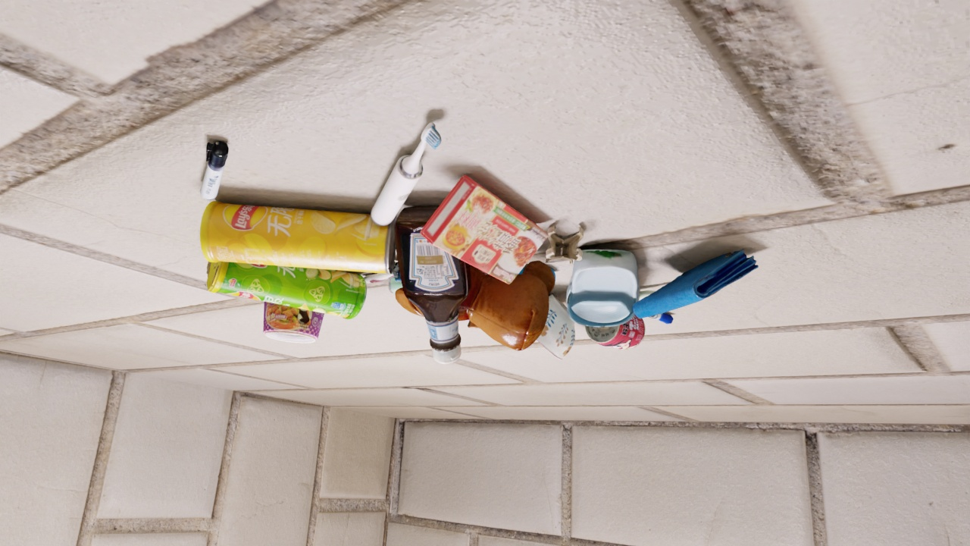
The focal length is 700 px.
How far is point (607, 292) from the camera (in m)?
0.91
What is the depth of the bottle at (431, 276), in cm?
80.3
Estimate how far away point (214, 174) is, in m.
0.70
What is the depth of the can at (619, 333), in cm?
110.6
